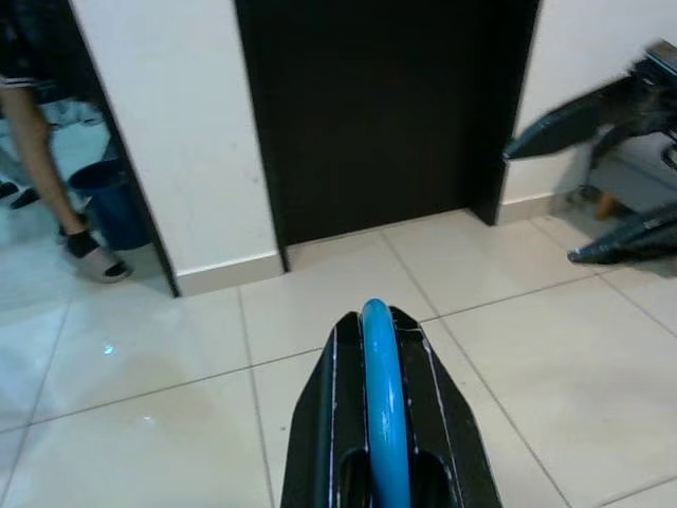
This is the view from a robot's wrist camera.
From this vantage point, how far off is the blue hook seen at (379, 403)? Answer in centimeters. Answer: Roughly 7.0 centimeters from the viewpoint.
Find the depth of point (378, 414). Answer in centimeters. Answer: 6.9 centimeters or so.
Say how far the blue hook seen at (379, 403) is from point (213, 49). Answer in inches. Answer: They're about 42.4 inches apart.
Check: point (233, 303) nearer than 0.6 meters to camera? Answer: no
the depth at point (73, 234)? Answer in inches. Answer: Maybe 50.4 inches.
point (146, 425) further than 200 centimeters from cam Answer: no
